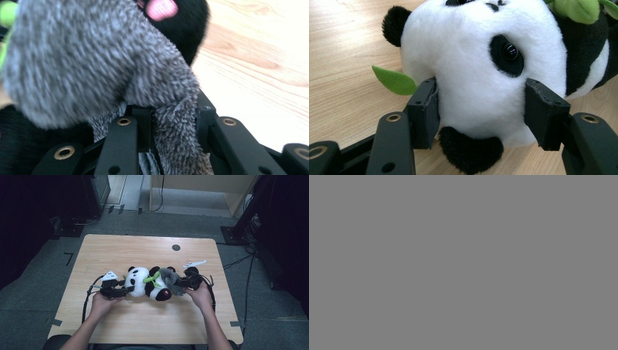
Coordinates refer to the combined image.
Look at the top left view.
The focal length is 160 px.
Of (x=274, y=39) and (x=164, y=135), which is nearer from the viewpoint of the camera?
(x=164, y=135)

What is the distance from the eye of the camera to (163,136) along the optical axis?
79mm

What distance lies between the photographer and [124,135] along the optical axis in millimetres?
63

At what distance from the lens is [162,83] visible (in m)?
0.077

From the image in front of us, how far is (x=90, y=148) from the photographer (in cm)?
6.3

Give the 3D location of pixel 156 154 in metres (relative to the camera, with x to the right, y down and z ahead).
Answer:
(0.001, 0.034, 0.081)

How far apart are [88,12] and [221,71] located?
14.7cm

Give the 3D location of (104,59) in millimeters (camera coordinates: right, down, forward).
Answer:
(-21, -12, 69)

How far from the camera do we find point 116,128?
0.221ft

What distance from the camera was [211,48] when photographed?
0.612ft

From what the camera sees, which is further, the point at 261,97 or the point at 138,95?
the point at 261,97

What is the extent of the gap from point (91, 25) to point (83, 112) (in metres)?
0.039

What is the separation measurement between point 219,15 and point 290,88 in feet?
0.381

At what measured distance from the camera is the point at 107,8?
0.232 ft

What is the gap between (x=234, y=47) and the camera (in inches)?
7.02

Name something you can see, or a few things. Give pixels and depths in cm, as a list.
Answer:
- grey fuzzy cloth [90,59]: 6.8 cm

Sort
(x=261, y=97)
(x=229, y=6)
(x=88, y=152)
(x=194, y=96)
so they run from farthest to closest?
1. (x=229, y=6)
2. (x=261, y=97)
3. (x=194, y=96)
4. (x=88, y=152)

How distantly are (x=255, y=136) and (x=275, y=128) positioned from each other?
19 mm
